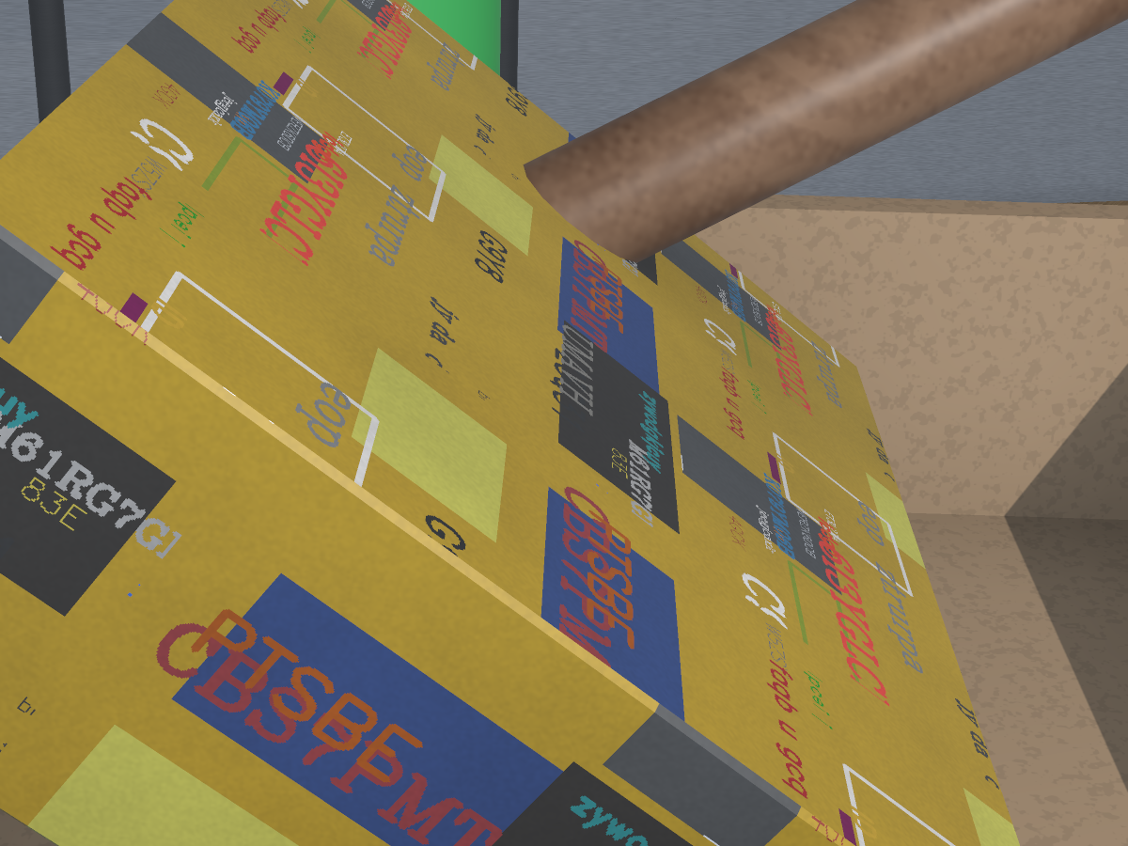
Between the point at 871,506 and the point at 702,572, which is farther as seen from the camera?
the point at 871,506

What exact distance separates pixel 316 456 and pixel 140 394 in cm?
1.8

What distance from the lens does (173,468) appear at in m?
0.183

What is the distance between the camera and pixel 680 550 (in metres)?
0.232

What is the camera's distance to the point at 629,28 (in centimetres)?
290.4

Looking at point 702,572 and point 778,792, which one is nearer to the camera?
point 778,792

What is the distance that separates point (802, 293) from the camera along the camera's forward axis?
40.3 cm

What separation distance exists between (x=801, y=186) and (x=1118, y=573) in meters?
2.721

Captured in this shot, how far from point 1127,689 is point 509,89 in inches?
6.60

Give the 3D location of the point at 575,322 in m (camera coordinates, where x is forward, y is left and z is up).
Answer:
(0.274, -0.002, 0.015)

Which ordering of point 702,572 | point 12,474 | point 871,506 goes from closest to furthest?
point 12,474 → point 702,572 → point 871,506

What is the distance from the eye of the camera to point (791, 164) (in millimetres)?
320

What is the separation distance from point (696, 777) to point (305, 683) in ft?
0.140

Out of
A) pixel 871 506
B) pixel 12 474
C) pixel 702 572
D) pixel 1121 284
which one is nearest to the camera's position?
pixel 12 474

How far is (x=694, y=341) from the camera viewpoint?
312mm

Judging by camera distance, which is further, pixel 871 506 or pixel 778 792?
pixel 871 506

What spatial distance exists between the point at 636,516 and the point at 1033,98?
3.017 metres

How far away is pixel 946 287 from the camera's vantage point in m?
0.402

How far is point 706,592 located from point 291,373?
6.3 cm

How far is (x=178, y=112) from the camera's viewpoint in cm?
22.8

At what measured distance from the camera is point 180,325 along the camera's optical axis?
0.184 m

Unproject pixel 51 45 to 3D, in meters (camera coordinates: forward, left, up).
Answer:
(1.508, 0.421, 0.310)

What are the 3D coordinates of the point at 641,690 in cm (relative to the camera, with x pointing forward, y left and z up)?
(19.3, -0.8, -2.8)
